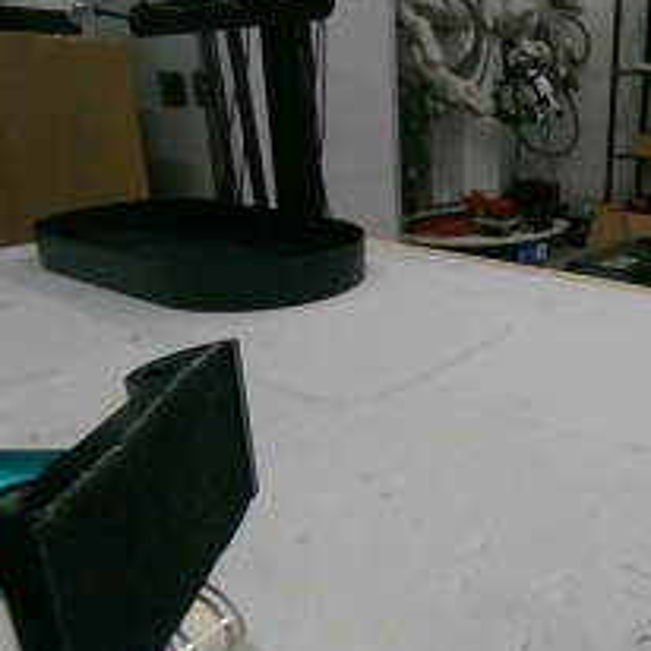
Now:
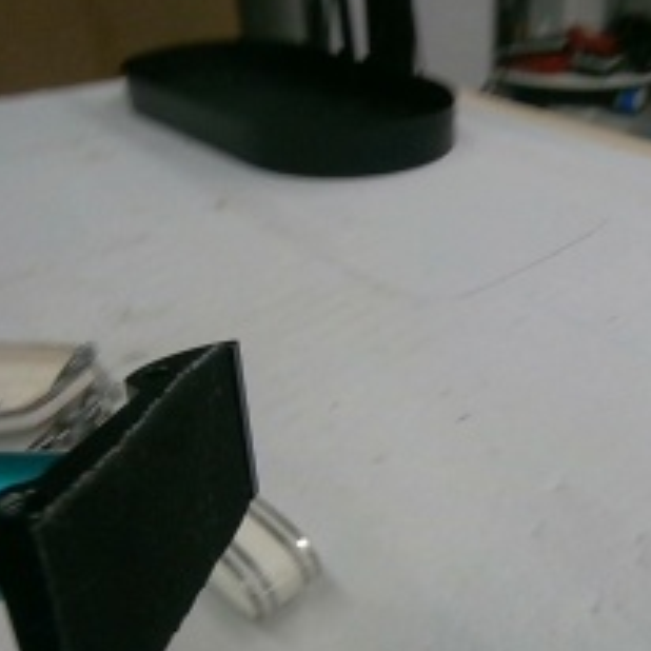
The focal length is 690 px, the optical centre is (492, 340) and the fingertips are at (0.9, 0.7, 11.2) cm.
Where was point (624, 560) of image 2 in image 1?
[549, 601]
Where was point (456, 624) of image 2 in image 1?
out of view
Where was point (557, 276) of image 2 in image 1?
[469, 373]
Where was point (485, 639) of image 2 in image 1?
out of view
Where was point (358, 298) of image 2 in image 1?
[277, 405]
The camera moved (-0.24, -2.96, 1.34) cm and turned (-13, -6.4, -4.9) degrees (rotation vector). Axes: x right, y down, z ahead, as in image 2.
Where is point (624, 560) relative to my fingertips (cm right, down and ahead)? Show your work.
Match in image 1: (549, 601)
Lens distortion: small
Without the rotation = (549, 601) rotated by (13, 6.4, 4.9) degrees = (607, 443)
Parallax in y = 443 - 560 = -117 px
Pixels from centre = 443 - 340 = 103 px
Depth = (focal length * move down - pixels from centre * move ahead) / parallax = (690 * (-2.96) - 103 * 1.34) / (-117) = (-2042.4 - 138.02) / (-117) = -2180.42 / (-117) = 18.6 cm
Right of the camera = (x - centre x) * depth / focal length = (624 - 492) * 18.6 / 690 = 3.6 cm
Down from the camera = (y - centre y) * depth / focal length = (560 - 340) * 18.6 / 690 = 5.9 cm
Offset = (right, down, depth) - fingertips = (3.6, 5.9, 18.6) - (0.9, 0.7, 11.2) = (2.7, 5.2, 7.4) cm
Would the fingertips close on that exact spot? no
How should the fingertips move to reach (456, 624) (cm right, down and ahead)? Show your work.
Match in image 1: out of view, so can't triangulate
Depth by eye: about 16.8 cm
Right of the camera = (x - centre x) * depth / focal length = (456 - 492) * 16.8 / 690 = -0.9 cm
Down from the camera = (y - centre y) * depth / focal length = (624 - 340) * 16.8 / 690 = 6.9 cm
Offset = (right, down, depth) - fingertips = (-0.9, 6.9, 16.8) - (0.9, 0.7, 11.2) = (-1.8, 6.2, 5.6) cm
Would the fingertips close on that exact spot? no
